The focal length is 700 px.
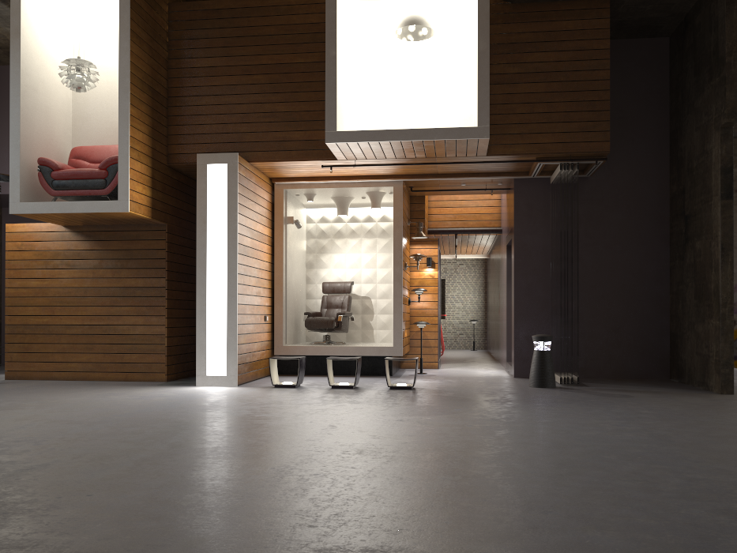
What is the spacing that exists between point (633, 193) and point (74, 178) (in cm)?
784

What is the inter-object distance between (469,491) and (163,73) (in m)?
8.14

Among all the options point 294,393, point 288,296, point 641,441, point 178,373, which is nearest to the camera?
point 641,441

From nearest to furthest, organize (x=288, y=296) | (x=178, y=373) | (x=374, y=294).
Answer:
(x=178, y=373)
(x=288, y=296)
(x=374, y=294)

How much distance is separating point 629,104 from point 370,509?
9059 millimetres

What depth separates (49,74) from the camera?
9673mm

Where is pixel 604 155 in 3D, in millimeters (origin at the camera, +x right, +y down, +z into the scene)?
(3127, -1600, 9363)

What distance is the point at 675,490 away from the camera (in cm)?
365

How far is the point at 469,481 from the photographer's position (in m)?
3.86

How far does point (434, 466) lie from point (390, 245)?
8.38m

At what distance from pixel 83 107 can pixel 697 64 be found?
8.46m

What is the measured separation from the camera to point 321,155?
381 inches

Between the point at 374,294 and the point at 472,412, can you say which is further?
the point at 374,294

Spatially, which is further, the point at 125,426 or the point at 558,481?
the point at 125,426

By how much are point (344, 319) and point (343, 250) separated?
154 cm

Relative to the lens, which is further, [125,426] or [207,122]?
[207,122]

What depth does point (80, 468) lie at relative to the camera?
416 cm

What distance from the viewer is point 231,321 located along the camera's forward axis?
9.20 m

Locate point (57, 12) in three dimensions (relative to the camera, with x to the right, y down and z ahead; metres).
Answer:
(-4.32, -3.66, 9.91)

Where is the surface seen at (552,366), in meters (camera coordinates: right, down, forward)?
(2.41, 1.19, 9.12)

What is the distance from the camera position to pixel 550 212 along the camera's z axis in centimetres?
1064

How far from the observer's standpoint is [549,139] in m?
9.31

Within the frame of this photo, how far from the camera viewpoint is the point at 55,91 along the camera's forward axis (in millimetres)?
9818
